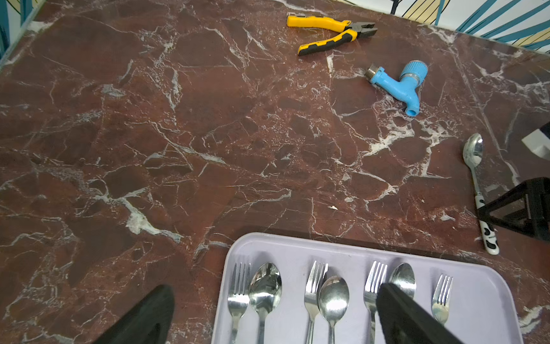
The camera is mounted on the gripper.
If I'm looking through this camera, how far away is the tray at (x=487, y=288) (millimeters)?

About 297 mm

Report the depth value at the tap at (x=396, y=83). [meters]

About 0.368 m

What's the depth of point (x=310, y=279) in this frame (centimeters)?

About 26.5 cm

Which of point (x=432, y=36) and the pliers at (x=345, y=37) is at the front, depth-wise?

The pliers at (x=345, y=37)

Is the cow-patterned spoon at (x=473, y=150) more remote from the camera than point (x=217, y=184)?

Yes

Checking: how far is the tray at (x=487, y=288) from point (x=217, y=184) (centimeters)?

About 39.3 cm

